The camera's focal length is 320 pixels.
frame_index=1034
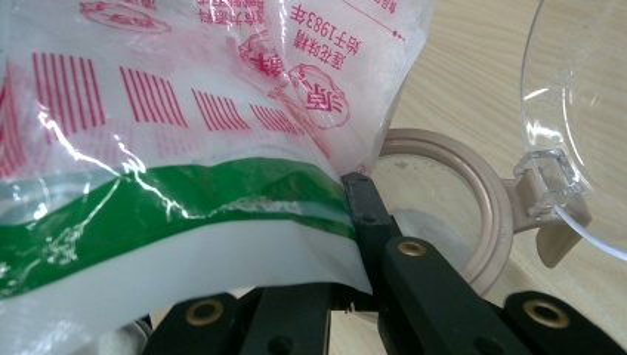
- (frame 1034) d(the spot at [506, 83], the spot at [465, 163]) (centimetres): 17
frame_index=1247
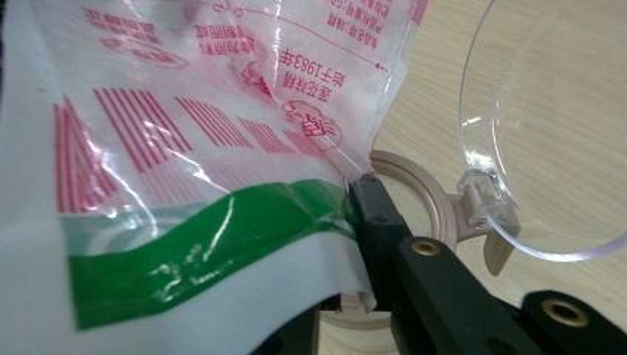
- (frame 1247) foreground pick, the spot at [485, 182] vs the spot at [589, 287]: spot at [485, 182]
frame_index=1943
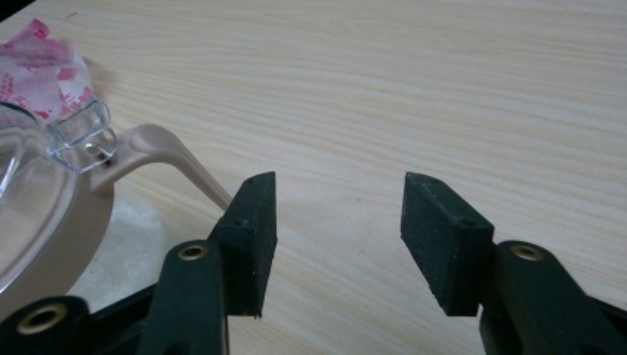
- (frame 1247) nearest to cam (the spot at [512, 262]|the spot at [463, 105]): spot at [463, 105]
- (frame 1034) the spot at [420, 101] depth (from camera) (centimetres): 26
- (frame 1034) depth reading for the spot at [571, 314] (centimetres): 6
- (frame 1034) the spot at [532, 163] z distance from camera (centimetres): 11
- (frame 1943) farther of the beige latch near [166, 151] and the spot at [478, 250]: beige latch near [166, 151]
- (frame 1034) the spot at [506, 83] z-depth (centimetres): 25
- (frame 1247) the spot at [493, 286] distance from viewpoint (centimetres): 19
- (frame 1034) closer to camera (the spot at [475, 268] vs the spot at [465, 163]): spot at [475, 268]
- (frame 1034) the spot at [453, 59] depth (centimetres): 28
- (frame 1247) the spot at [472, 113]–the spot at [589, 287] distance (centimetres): 15
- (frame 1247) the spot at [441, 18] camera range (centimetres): 36
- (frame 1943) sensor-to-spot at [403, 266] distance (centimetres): 16
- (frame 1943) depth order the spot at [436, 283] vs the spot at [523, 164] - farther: spot at [523, 164]
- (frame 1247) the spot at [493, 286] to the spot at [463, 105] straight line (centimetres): 13
